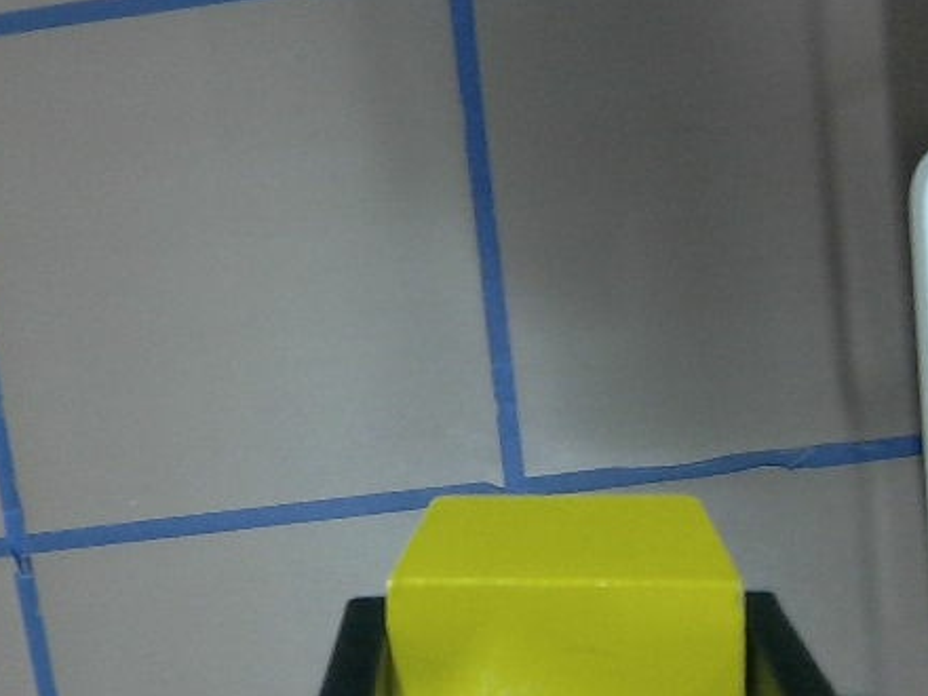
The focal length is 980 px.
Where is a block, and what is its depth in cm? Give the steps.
Location: (568, 629)
Edges: (391, 647), (743, 647)
Span in the image = 743 - 391 = 352 px
True span ~ 4.9 cm
Distance = focal length * true span / span in the image = 980 * 4.9 / 352 = 13.6 cm
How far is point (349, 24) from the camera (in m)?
0.43
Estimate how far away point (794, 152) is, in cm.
43.3
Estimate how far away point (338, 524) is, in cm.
46.3
